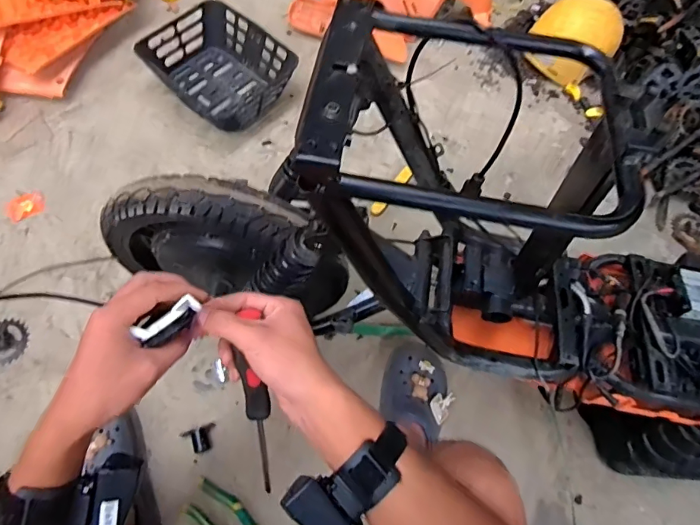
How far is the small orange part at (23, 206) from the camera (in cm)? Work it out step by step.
Edges: (6, 214), (44, 198)
Actual size ≈ 8.8 cm
Apparent size = √((44 − 6)² + (214 − 198)²) = 41 px
Focal length ≈ 470 px
Depth = focal length × actual size / apparent size = 470 × 8.8 / 41 = 100.9 cm
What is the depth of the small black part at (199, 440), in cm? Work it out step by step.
Edges: (180, 436), (215, 423)
Actual size ≈ 6.5 cm
Apparent size = √((215 − 180)² + (436 − 423)²) = 37 px
Depth = focal length × actual size / apparent size = 470 × 6.5 / 37 = 82.6 cm
